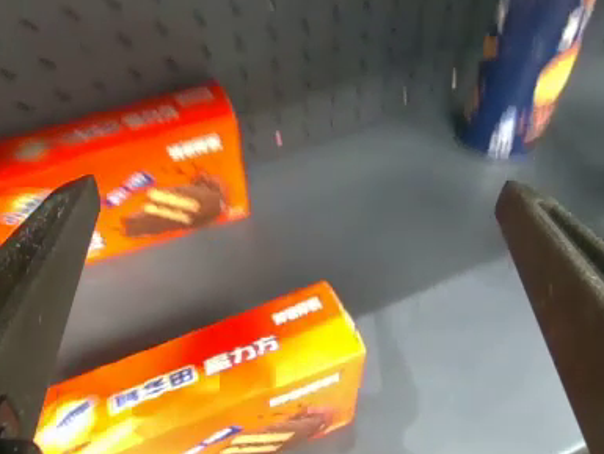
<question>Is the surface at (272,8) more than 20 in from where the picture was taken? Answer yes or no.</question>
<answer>no</answer>
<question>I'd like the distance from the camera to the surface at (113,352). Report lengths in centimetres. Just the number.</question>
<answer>32.9</answer>
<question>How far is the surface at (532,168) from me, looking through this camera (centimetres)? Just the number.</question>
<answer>44.3</answer>
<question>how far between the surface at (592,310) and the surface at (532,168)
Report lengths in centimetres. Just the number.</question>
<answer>38.4</answer>
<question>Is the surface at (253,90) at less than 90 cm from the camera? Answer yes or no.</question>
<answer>yes</answer>
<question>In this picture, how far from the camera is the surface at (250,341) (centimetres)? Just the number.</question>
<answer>22.4</answer>
